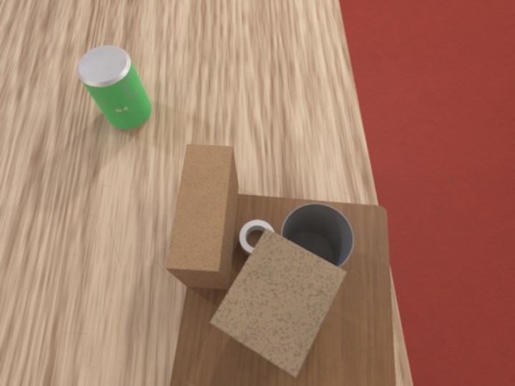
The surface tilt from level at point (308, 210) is 88°.
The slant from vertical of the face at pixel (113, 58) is 90°.
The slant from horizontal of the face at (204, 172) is 0°.
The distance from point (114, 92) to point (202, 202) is 224 mm.
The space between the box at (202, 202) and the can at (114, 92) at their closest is 147 mm.
